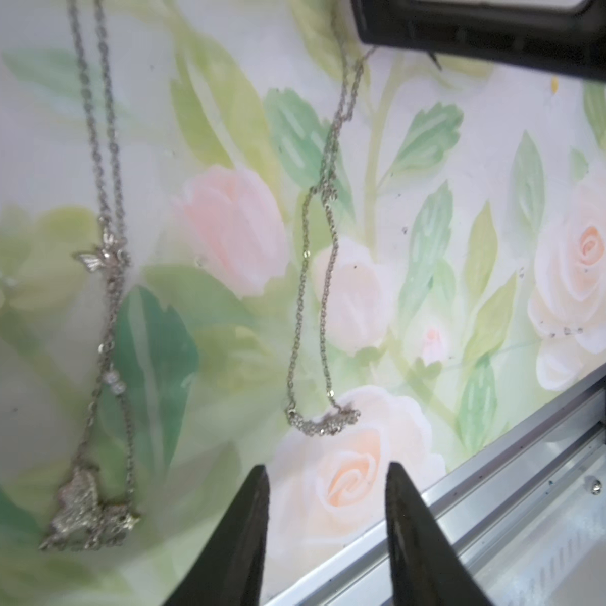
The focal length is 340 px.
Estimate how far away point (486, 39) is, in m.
0.088
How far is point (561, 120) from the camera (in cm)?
19.0
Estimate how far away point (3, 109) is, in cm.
8.2
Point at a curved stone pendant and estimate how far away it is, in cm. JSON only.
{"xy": [90, 524], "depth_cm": 9.7}
